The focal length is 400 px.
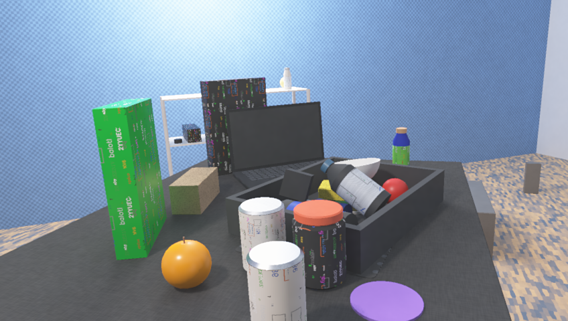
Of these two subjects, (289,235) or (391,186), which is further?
(391,186)

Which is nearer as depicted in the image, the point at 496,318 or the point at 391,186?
the point at 496,318

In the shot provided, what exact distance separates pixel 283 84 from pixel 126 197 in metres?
1.710

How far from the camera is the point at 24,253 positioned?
77.6 cm

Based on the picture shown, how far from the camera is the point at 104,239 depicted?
32.35 inches

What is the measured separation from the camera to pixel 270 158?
1269 mm

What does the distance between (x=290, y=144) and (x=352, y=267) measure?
2.271 ft

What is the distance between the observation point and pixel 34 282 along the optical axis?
663mm

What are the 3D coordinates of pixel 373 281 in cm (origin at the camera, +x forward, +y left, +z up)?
(61.4, -13.7, -18.5)

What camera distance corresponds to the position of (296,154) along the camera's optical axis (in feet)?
4.263

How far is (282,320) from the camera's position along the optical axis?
442mm

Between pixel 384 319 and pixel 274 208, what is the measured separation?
0.223 m

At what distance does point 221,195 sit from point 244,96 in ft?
1.133

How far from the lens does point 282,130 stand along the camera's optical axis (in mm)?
1274

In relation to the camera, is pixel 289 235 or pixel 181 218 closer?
pixel 289 235

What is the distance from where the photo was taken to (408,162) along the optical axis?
1.199m

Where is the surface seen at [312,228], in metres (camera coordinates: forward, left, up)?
(0.570, -0.040, -0.097)

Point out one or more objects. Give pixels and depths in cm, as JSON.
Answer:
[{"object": "jar", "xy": [321, 243], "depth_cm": 57.0}, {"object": "bottle", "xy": [356, 188], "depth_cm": 78.3}, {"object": "cube", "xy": [296, 184], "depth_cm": 82.3}, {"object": "coaster", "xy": [386, 301], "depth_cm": 55.3}]
